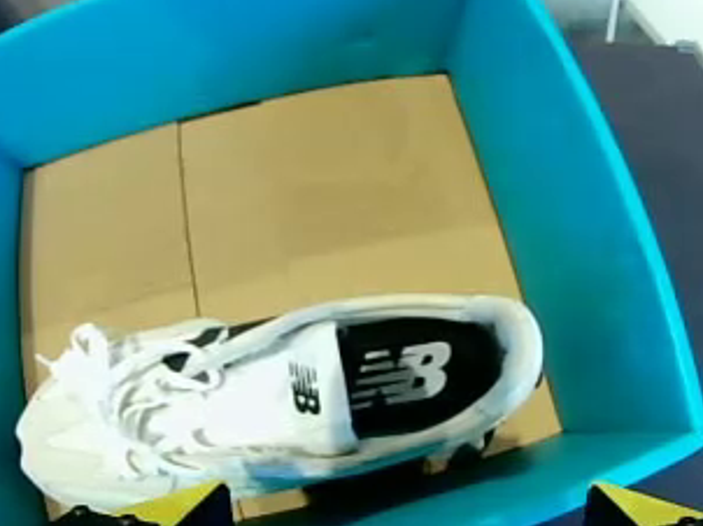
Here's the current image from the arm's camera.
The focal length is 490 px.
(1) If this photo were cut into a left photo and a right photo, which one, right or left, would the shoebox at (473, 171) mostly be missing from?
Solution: left
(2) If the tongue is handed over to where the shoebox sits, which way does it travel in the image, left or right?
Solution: right
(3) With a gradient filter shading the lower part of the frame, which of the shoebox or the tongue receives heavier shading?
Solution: the tongue
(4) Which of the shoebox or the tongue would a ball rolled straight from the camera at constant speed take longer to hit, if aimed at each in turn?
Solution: the shoebox
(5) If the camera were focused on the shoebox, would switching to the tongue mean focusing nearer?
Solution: yes
